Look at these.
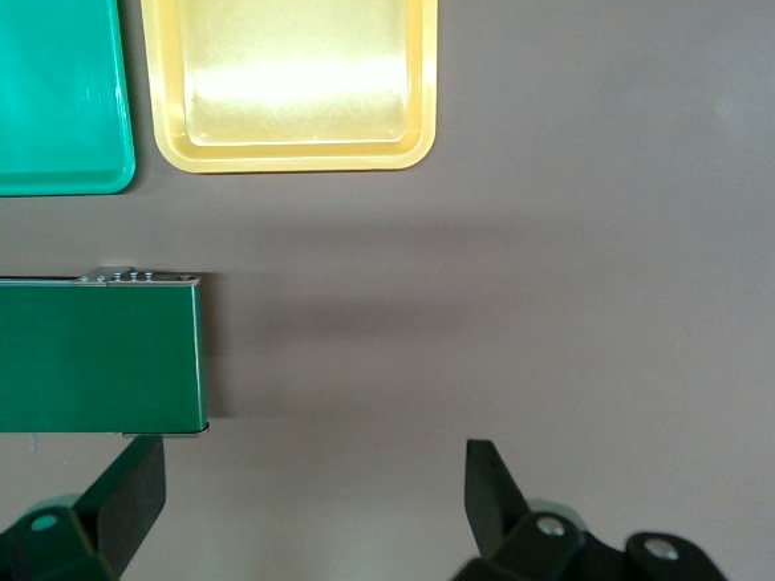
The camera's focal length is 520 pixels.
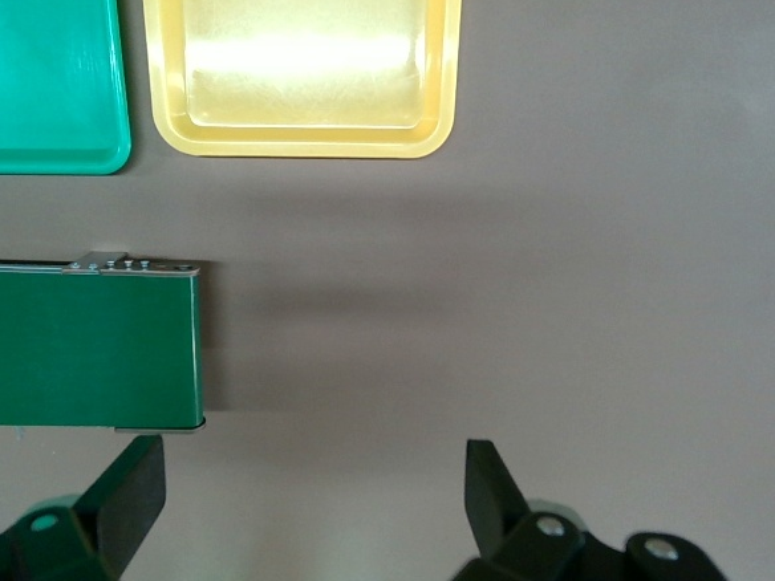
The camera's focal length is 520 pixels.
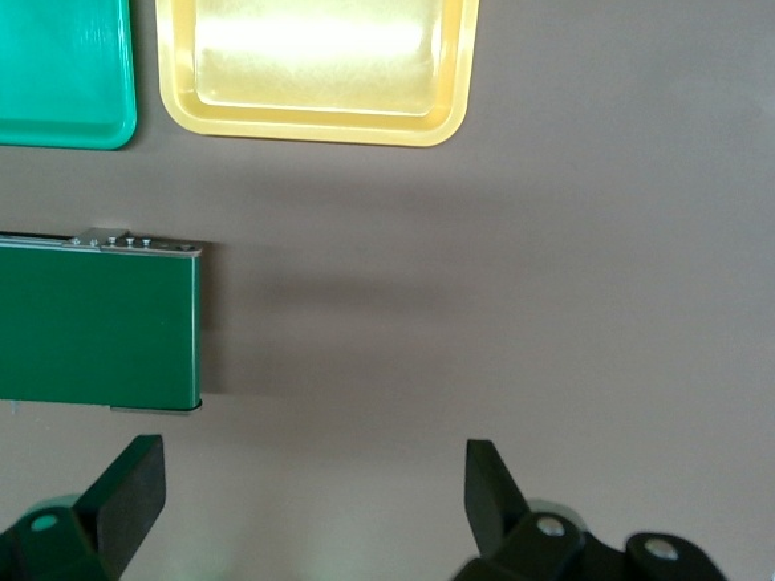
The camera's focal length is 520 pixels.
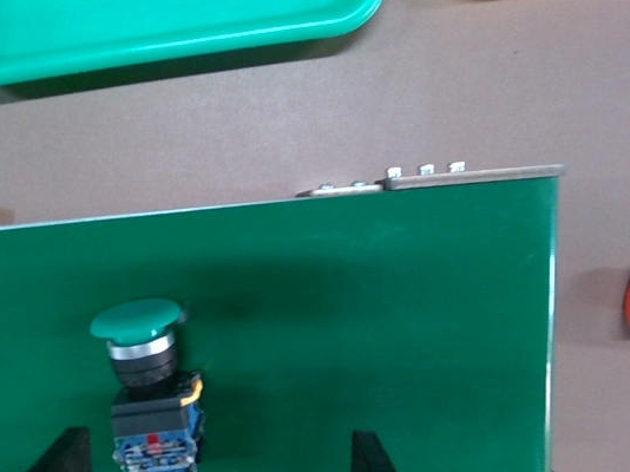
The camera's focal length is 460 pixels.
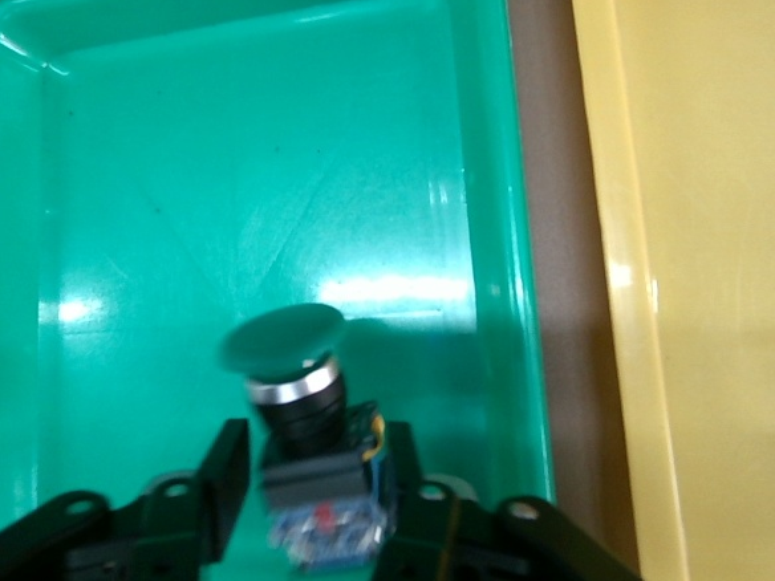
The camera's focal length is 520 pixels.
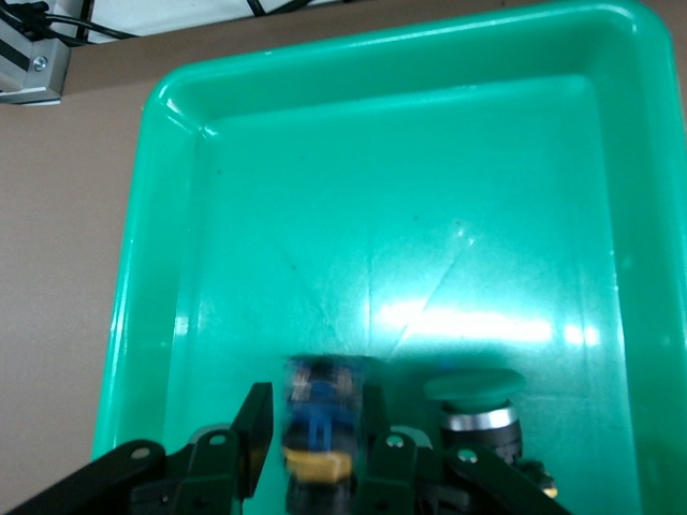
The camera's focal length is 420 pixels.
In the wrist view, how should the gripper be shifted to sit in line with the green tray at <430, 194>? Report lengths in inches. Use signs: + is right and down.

(2.1, -3.4)

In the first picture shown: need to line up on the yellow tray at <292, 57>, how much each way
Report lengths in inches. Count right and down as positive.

(-1.8, -8.6)

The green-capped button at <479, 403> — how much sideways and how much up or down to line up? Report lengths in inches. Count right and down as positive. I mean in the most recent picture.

(2.3, -0.3)

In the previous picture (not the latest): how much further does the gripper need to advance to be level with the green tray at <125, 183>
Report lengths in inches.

3.9

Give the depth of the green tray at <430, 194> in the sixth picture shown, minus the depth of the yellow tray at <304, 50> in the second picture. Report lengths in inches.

-10.2

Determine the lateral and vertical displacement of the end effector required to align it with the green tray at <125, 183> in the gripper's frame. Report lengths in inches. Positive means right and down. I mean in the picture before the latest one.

(-4.0, -3.5)

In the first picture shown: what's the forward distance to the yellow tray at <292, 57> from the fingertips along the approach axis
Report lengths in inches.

14.1

